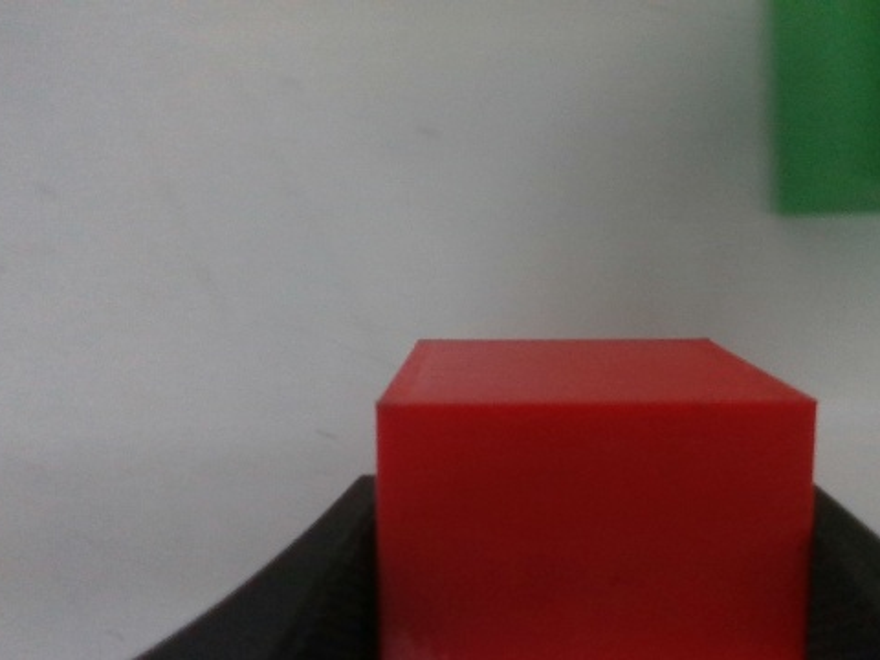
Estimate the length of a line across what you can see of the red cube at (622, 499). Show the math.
Actual size ≈ 5.2 cm
Opposite edges: (378, 499), (811, 499)
Apparent size = 811 − 378 = 433 px
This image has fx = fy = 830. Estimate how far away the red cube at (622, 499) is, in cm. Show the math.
Distance = focal length × actual size ÷ apparent size = 830 × 5.2 ÷ 433 = 10.0 cm
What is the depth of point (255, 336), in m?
0.18
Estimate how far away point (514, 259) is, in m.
0.18
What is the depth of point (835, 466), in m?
0.18
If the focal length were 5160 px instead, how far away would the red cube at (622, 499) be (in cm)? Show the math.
Distance = focal length × actual size ÷ apparent size = 5160 × 5.2 ÷ 433 = 62.0 cm
